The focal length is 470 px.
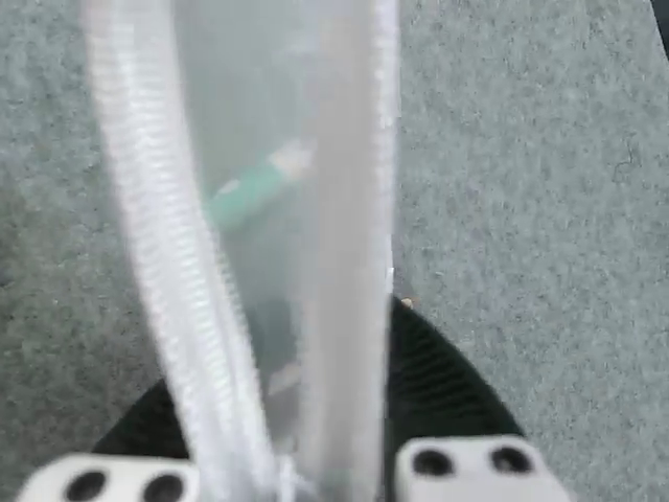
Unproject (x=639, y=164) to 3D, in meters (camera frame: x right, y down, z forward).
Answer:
(0.232, -0.061, 0.356)

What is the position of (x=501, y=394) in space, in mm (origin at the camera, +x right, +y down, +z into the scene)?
(108, 93, 297)

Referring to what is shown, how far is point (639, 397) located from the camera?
34.3cm

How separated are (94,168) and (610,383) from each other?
35.2 cm

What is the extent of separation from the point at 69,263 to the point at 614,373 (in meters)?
0.349

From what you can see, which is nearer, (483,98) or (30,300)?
(30,300)

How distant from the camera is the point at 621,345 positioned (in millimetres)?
339

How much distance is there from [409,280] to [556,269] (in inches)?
4.51

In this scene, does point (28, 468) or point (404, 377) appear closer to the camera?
point (404, 377)

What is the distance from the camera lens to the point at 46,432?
0.207 m

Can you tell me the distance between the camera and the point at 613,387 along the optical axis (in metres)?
0.334

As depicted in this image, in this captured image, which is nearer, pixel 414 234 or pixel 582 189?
pixel 414 234

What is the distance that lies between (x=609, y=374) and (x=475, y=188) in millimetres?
168

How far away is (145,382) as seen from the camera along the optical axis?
22.3 centimetres

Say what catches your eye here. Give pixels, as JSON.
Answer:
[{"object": "green stick", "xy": [246, 194]}]

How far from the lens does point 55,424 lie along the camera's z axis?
20.9 centimetres

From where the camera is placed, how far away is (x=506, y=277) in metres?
0.304

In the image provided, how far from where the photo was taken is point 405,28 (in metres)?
0.287
